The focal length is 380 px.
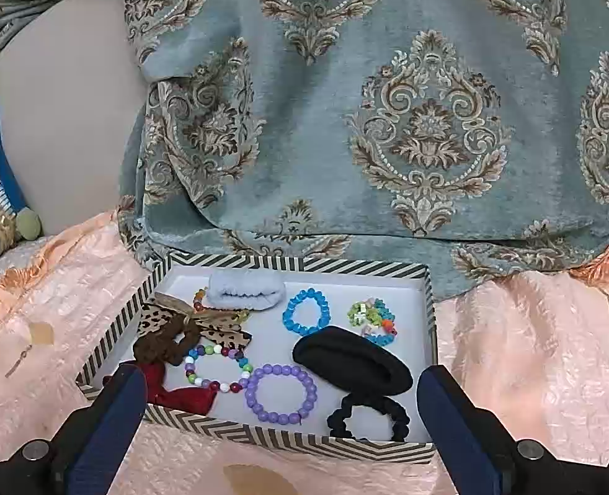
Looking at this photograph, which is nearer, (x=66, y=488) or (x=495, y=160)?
(x=66, y=488)

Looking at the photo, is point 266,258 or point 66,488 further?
point 266,258

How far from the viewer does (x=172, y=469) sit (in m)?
0.27

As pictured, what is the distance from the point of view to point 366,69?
46.5 cm

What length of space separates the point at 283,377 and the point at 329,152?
0.971ft

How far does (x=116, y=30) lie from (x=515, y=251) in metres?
0.72

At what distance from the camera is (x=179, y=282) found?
0.49m

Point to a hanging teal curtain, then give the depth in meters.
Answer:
(397, 76), 0.456 meters

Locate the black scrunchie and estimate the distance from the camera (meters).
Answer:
(369, 420), 0.299 meters

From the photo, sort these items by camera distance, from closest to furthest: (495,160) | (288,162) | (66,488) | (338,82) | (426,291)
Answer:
(66,488) → (426,291) → (495,160) → (338,82) → (288,162)

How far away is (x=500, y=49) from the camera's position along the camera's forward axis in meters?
0.38

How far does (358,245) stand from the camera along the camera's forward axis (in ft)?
1.61

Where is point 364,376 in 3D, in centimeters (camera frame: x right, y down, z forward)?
(5.2, 11.0, 31.1)

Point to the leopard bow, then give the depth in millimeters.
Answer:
[205, 321], 393 millimeters

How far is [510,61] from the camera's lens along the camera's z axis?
38.0 cm

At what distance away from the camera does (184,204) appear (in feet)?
1.85

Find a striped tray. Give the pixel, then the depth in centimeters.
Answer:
(267, 434), 26.7 centimeters

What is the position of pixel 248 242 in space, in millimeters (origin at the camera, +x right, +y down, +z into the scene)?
(-77, -7, 531)

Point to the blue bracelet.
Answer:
(306, 312)

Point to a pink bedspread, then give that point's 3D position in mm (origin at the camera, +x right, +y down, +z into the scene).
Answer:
(552, 386), at (241, 128, 292)

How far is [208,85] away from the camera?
49.9cm

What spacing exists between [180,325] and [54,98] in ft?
1.89

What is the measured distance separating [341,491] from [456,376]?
154 millimetres
